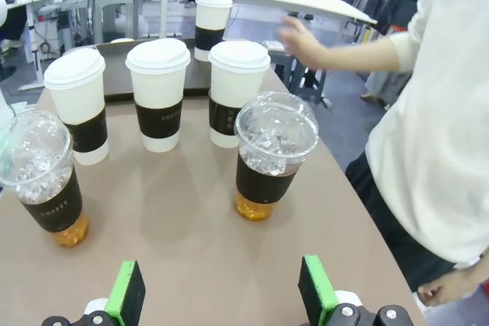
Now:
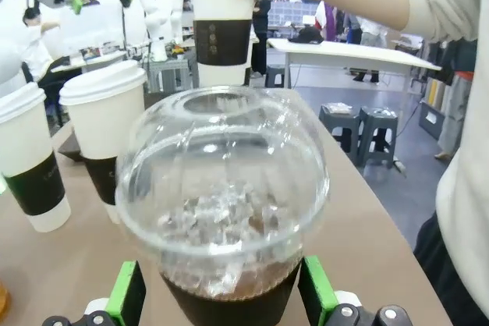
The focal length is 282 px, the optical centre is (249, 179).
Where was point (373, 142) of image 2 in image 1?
[303, 78]
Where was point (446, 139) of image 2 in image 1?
[374, 83]
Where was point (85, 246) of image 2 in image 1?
[134, 171]
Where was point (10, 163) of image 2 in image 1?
[78, 115]
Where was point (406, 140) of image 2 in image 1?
[335, 79]
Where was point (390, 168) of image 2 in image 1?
[317, 103]
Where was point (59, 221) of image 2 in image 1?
[103, 155]
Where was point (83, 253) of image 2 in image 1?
[134, 175]
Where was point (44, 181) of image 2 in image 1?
[100, 125]
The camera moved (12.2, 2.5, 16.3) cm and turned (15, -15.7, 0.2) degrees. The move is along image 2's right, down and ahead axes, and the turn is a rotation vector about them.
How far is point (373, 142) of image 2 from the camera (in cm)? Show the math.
Same point in image 1: (303, 78)
Lens distortion: too large to triangulate
Estimated depth ≈ 218.2 cm
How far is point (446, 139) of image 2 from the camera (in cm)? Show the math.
Same point in image 1: (374, 83)
Lens distortion: too large to triangulate
Estimated depth ≈ 217.2 cm
